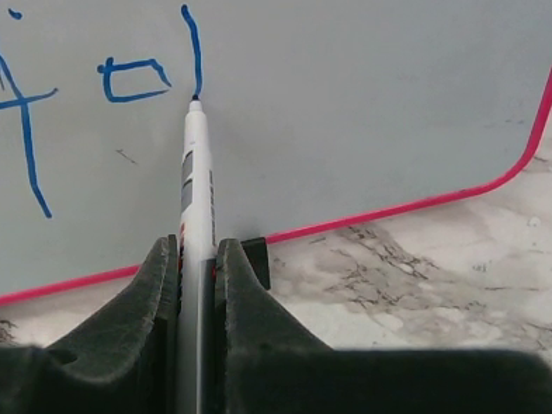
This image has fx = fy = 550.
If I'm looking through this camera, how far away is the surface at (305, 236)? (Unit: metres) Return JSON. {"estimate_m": 0.289}
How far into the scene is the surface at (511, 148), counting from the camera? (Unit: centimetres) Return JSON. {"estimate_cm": 26.2}
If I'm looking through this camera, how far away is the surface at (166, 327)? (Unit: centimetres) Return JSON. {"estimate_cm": 9.5}
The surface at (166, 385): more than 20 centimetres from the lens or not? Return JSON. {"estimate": false}
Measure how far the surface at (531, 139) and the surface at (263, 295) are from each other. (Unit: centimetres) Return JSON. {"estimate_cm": 20.0}
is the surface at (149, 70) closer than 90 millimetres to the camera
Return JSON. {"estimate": false}
